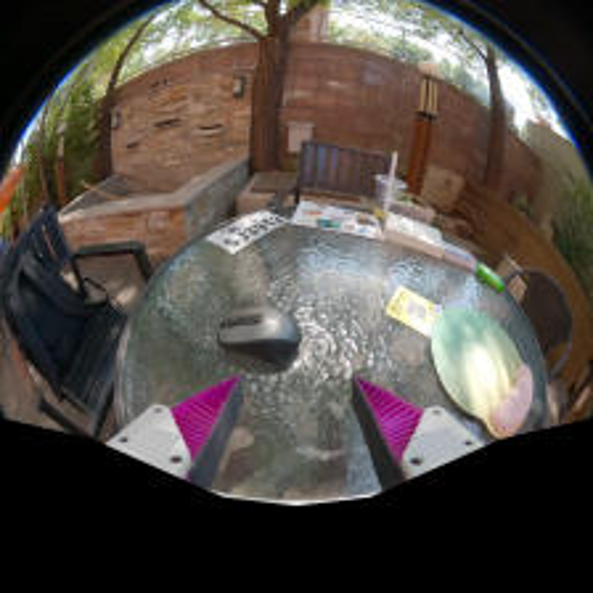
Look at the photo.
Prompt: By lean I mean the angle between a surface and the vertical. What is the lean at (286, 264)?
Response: about 90°

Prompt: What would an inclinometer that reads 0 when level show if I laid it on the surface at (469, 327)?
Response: about 1°

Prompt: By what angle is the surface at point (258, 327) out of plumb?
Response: about 73°

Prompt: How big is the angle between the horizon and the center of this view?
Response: about 43°

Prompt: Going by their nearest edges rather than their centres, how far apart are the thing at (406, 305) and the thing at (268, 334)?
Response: about 0.148 m

